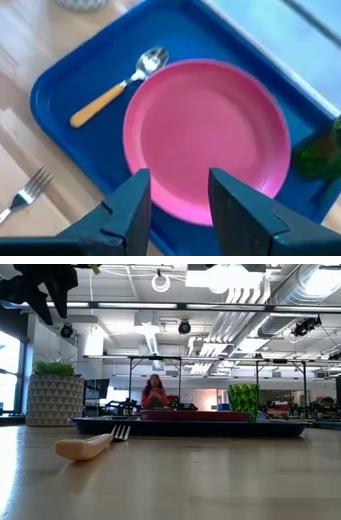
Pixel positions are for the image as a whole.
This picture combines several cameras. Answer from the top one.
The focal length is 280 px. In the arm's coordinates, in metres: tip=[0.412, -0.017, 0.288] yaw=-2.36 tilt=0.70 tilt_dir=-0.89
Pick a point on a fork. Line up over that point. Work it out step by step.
Fork: pixel (16, 203)
Spot straight below the gripper: (145, 215)
Offset right in the picture: about -0.178 m
Offset up in the picture: about 0.012 m
Picture right, in the arm's axes = (cos(yaw), sin(yaw)) = (cos(-2.36), sin(-2.36)) = (-0.710, -0.704)
Picture up, in the arm's axes = (-sin(yaw), cos(yaw)) = (0.704, -0.710)
Move = offset right * picture right + offset up * picture up = -0.178 * (-0.710, -0.704) + 0.012 * (0.704, -0.710) = (0.135, 0.117) m
Target = tip + move = (0.412, -0.017) + (0.135, 0.117) = (0.547, 0.100) m
Distance to move = sqrt(0.135^2 + 0.117^2) = 0.179 m
Lined up to begin with (within 0.02 m)? 0.179 >= 0.02, so no
